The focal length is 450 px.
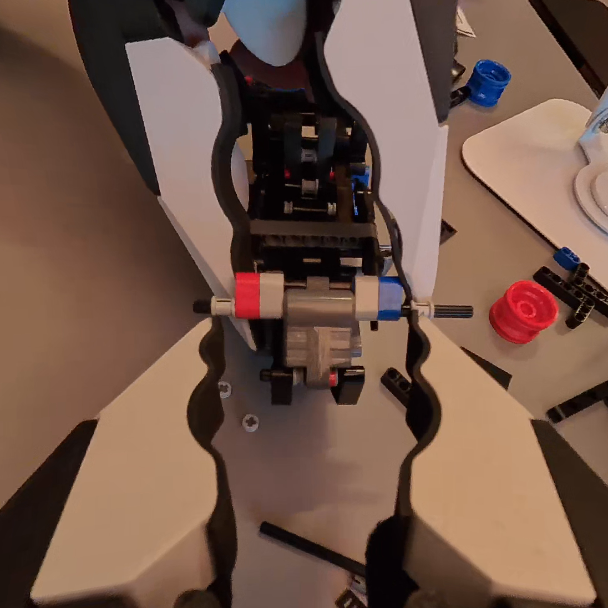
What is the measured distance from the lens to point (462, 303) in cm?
26.5

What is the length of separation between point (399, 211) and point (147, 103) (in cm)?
8.1

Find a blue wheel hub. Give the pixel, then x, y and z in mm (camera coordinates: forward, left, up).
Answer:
(490, 82), at (375, -149, 169)

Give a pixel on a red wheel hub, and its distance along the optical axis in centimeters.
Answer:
(523, 310), 25.2 centimeters

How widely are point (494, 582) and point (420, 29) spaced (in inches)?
5.17

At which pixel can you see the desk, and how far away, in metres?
[25, 232], 0.241 metres

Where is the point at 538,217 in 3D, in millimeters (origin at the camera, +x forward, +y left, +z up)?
(317, -165, 57)

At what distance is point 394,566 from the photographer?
0.563 ft

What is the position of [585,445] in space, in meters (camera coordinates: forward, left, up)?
(0.223, -0.150, -0.076)

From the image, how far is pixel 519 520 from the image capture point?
6.5 cm

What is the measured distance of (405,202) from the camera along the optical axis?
0.468ft

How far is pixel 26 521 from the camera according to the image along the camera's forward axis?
2.62 inches

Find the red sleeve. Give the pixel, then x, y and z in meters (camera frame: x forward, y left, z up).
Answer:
(252, 295), at (0.149, 0.016, 0.001)

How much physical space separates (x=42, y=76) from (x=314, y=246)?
239 millimetres

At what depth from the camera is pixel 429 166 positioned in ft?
0.46

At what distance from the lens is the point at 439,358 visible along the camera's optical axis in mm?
108

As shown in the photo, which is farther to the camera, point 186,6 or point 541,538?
point 186,6

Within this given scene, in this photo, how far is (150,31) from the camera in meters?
0.14

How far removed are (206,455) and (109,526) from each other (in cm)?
1.9
